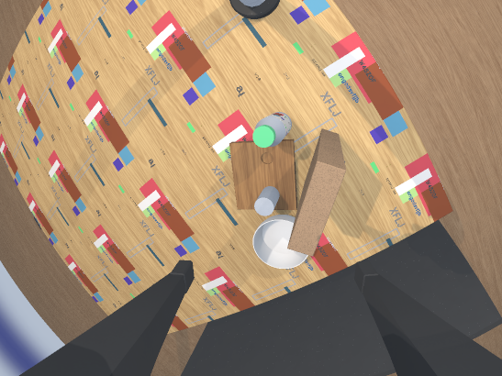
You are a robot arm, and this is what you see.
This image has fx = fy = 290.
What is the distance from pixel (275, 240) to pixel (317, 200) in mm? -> 303 millimeters.
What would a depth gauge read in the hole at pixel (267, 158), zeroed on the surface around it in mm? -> 4 millimeters.
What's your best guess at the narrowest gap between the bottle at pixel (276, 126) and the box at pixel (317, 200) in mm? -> 53 millimeters.
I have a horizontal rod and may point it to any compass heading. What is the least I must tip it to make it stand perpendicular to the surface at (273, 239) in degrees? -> 90 degrees.
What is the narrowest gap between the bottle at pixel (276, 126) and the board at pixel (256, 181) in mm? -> 6 millimeters.
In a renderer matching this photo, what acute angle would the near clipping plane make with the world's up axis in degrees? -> 65 degrees.
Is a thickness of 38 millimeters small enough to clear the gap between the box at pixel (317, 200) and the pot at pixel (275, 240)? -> Yes.
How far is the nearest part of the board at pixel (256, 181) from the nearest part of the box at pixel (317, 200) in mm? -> 15 millimeters.
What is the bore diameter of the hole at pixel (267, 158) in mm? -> 23 millimeters.
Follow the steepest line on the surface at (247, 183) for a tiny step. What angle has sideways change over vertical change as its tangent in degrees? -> 90 degrees.
